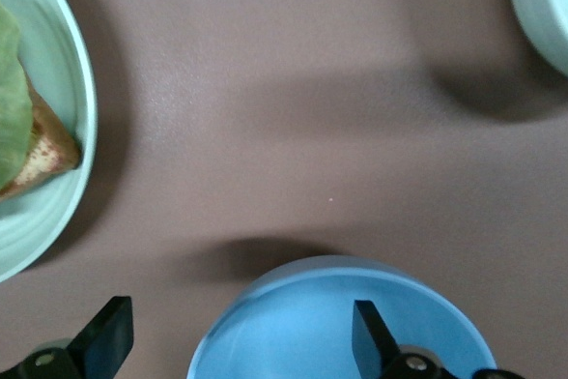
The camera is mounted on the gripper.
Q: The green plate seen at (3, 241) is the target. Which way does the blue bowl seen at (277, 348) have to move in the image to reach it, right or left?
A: left
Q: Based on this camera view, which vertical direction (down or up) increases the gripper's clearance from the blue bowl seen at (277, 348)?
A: up
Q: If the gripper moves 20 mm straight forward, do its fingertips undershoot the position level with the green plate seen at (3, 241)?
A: yes
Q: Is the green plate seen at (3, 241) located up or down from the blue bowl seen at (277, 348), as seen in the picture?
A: up
